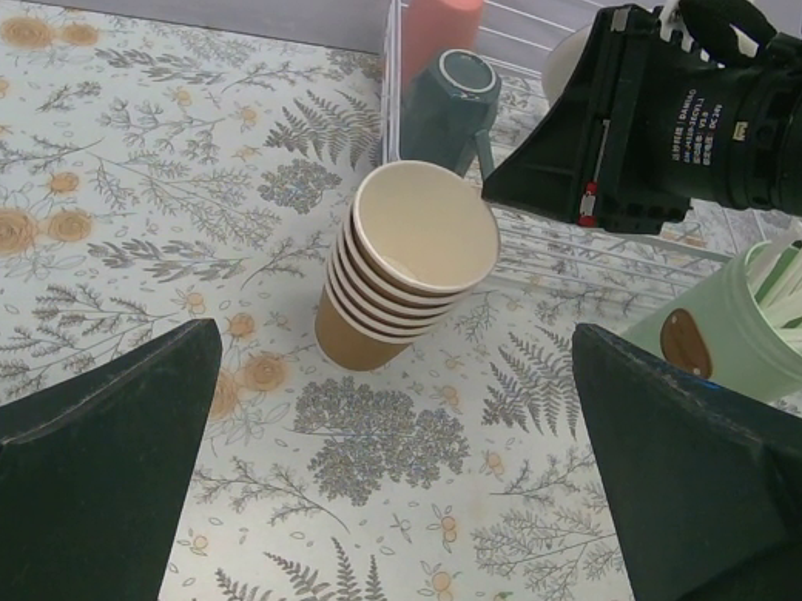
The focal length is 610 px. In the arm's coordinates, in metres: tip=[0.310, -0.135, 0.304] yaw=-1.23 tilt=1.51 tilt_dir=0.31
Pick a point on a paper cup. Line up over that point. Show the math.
Paper cup: at (423, 224)
Where the gripper would land: (230, 548)
Error right in the picture ≈ 0.065 m
Error up in the picture ≈ 0.156 m
Picture right, in the arm's axes = (cos(yaw), sin(yaw)) = (cos(-1.23), sin(-1.23)) = (0.334, -0.942)
Picture up, in the arm's axes = (-sin(yaw), cos(yaw)) = (0.942, 0.334)
Move = error right × picture right + error up × picture up = 0.065 × (0.334, -0.942) + 0.156 × (0.942, 0.334) = (0.169, -0.009) m
New position = tip + move = (0.310, -0.135) + (0.169, -0.009) = (0.479, -0.144) m
Length of the move = √(0.169² + (-0.009)²) = 0.169 m
Lined up already (within 0.02 m)? 0.169 ≥ 0.02, so no
